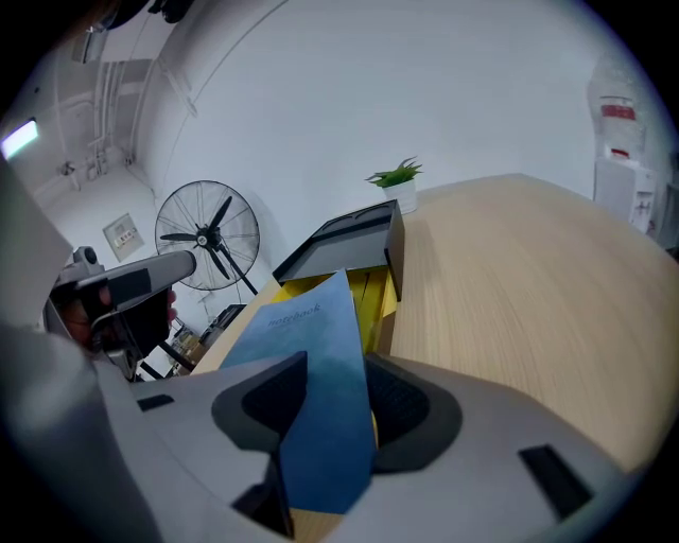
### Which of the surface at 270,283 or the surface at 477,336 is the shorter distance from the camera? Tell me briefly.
Should be the surface at 477,336.

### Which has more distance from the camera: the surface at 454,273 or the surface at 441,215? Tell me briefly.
Farther: the surface at 441,215

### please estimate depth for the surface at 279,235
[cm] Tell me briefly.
About 111.9 cm from the camera.

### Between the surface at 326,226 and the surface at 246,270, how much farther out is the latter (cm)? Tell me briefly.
72.7 cm farther.

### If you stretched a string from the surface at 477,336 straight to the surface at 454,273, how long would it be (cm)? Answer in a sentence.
The distance is about 10.3 cm.

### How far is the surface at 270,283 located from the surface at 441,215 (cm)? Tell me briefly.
Roughly 50.7 cm in a straight line.

